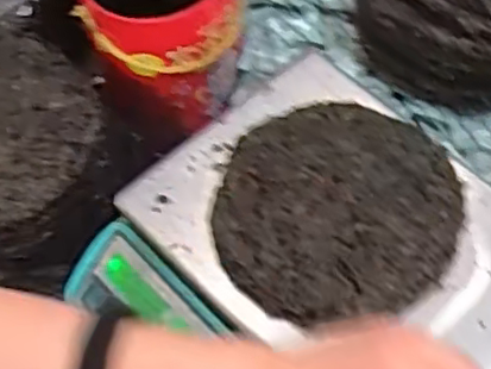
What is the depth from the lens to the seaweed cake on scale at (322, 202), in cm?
60.9
